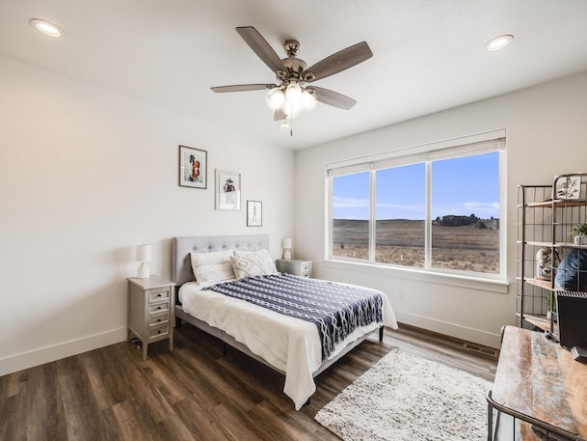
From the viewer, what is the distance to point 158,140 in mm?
3196

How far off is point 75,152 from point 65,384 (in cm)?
216

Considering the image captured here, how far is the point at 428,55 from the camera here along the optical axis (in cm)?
214

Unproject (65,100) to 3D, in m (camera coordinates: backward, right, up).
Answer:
(-2.58, -2.31, 1.21)

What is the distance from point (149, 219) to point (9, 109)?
1514 mm

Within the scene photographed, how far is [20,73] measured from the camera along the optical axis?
92.6 inches

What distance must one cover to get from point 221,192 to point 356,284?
2517mm

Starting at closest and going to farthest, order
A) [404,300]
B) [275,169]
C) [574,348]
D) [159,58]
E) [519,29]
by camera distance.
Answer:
1. [574,348]
2. [519,29]
3. [159,58]
4. [404,300]
5. [275,169]

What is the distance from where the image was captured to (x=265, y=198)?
4492 mm

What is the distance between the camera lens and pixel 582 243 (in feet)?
6.17

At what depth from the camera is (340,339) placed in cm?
222

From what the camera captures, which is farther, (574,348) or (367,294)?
(367,294)

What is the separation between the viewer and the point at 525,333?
5.72 ft

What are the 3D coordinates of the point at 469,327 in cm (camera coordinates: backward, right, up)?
(-296, 206, -125)

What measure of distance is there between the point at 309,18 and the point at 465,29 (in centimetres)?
113

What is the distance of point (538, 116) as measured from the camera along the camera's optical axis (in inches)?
101

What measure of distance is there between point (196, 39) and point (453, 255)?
11.8ft

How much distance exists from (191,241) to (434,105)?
3.48 metres

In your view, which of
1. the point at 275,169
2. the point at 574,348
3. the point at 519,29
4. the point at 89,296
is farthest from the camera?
the point at 275,169

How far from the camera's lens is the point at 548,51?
6.79 feet

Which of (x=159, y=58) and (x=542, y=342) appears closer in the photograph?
(x=542, y=342)

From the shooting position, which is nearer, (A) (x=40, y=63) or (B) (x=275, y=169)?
(A) (x=40, y=63)

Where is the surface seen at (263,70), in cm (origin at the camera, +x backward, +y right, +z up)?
(-236, -28, 138)
